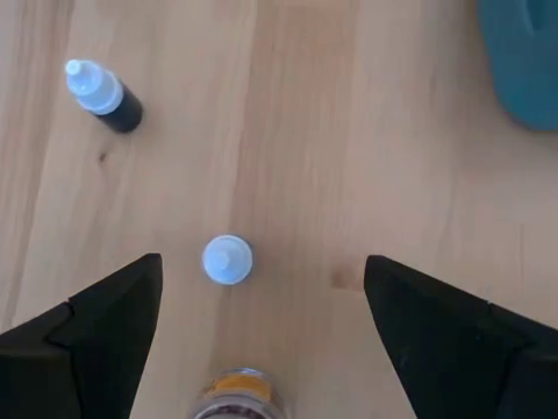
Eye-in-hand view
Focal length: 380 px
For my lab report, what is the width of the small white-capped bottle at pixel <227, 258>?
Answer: The breadth of the small white-capped bottle at pixel <227, 258> is about 0.7 inches.
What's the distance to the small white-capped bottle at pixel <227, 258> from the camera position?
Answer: The small white-capped bottle at pixel <227, 258> is at a depth of 5.0 inches.
